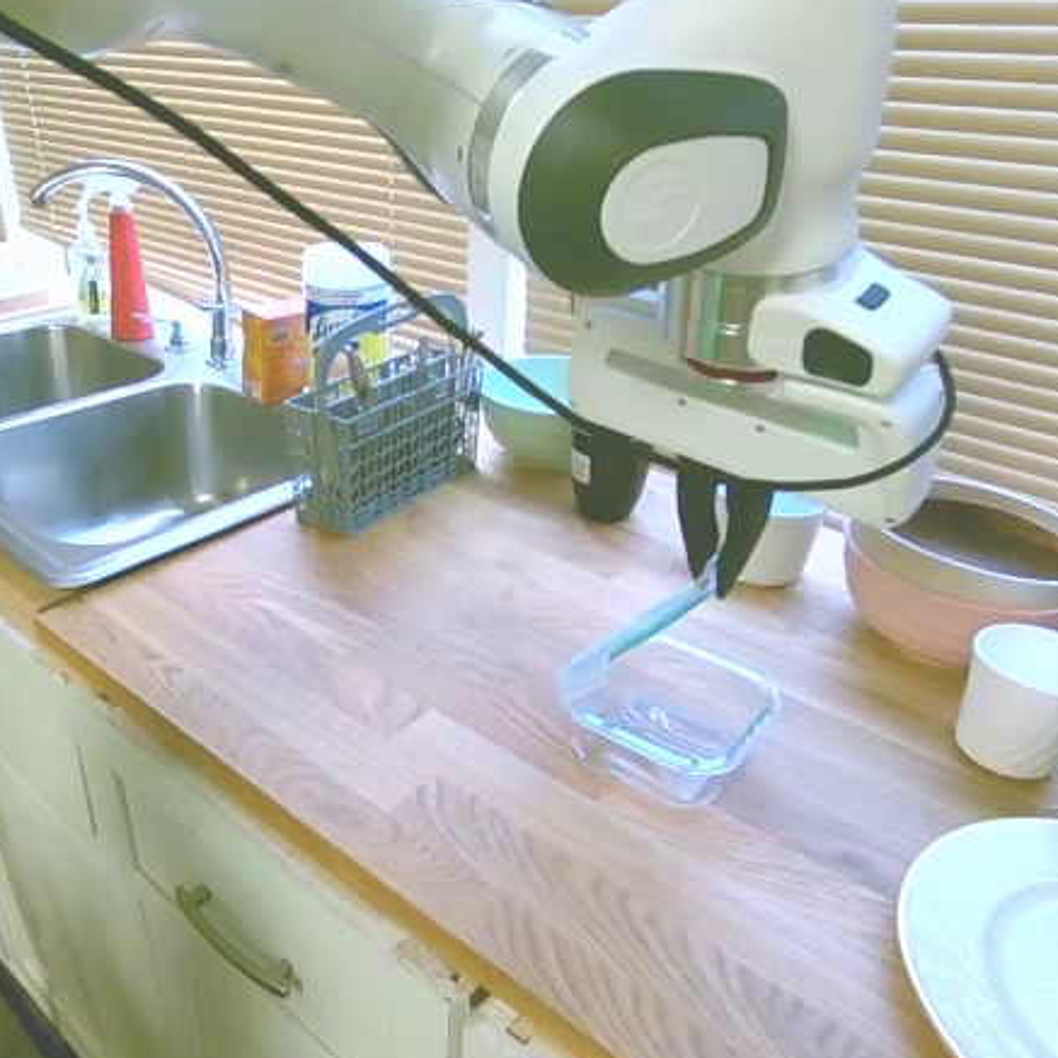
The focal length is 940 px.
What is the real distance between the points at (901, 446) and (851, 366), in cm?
4.6
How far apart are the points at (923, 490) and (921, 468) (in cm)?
1.8
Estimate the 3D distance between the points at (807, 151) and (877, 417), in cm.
12.2
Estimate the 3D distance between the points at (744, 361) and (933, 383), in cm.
8.2
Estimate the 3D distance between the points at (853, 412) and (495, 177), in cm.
20.3
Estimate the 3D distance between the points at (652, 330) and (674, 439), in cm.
6.3
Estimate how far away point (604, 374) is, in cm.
52.8
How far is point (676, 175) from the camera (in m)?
0.34
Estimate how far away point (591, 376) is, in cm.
53.5
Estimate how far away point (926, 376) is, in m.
0.42
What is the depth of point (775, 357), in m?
0.42
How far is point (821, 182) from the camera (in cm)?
38.3
